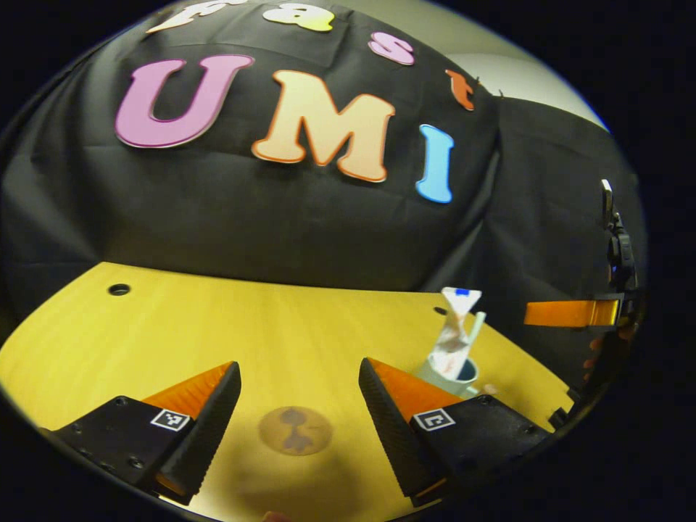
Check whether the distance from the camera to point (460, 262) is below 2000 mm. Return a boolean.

True

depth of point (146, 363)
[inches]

7.2 in.

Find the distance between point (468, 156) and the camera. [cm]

67.1 cm.

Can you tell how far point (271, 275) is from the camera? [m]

0.546 m.

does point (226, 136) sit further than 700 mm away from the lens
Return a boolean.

False

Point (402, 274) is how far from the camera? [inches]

28.2 in.

